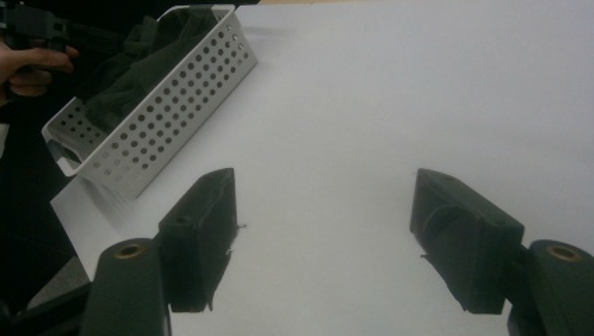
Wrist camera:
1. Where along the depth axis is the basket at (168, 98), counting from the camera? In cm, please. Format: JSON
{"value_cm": 38.1}
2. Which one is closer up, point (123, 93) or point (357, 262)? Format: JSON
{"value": "point (357, 262)"}
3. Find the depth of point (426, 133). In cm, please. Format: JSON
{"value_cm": 27.4}
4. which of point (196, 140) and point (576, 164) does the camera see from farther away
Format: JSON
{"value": "point (196, 140)"}
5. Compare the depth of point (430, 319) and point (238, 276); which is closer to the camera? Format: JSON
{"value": "point (430, 319)"}
